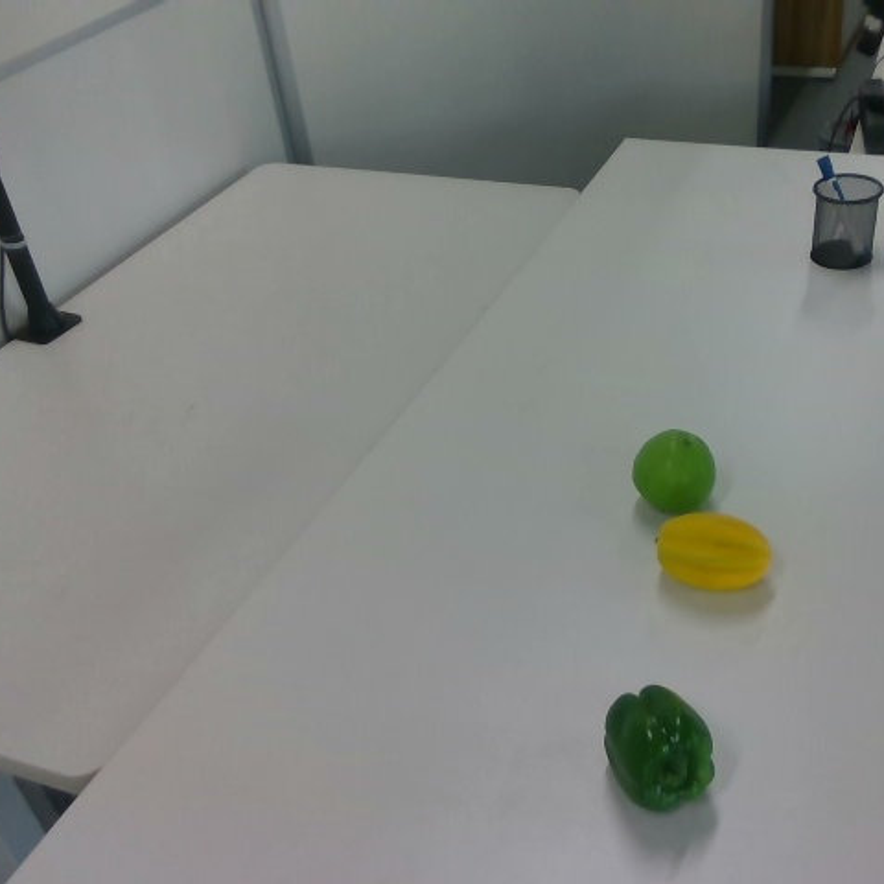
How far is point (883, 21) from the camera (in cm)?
114.7
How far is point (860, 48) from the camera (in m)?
1.173
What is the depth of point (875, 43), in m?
1.161
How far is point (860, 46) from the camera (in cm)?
117.3
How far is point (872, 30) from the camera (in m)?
1.154
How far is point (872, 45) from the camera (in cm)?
116.2
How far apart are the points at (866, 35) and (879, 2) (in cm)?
3.9
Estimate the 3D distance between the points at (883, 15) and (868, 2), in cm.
2.1
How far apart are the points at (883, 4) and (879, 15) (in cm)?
1.9
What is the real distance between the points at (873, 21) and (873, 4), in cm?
2.3
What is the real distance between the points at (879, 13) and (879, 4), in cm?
1.1
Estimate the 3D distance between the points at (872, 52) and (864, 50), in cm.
0.9
